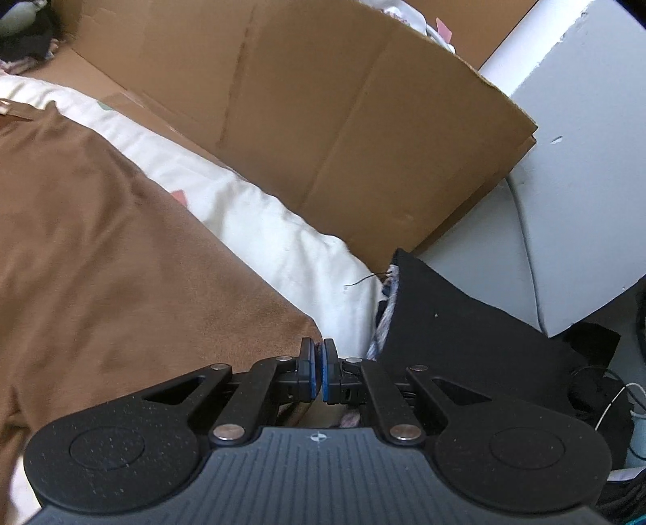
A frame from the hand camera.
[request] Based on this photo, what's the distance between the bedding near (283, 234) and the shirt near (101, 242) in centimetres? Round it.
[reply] about 15 centimetres
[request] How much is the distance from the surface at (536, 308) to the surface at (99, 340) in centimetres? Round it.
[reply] about 38 centimetres
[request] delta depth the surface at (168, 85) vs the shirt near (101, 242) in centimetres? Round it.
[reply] about 10 centimetres
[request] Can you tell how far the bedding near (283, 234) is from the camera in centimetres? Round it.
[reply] about 25 centimetres
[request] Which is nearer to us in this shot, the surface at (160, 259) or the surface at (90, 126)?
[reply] the surface at (160, 259)
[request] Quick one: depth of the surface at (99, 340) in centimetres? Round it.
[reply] about 15 centimetres
